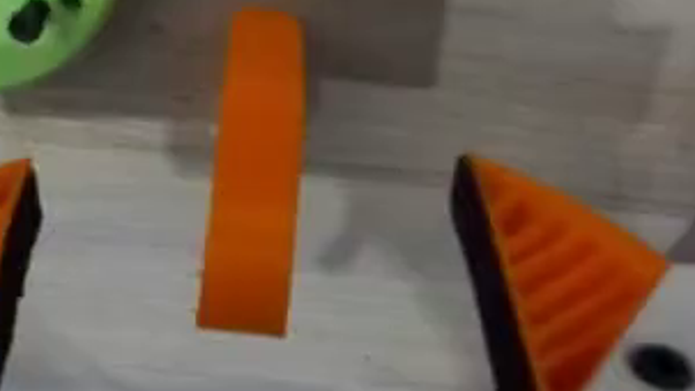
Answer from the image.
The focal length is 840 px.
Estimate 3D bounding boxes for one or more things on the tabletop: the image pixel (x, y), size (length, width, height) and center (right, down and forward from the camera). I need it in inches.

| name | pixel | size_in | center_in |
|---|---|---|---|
| orange plastic block | [258, 157] | [1.6, 0.8, 3.4] | [-0.9, -0.5, 8.1] |

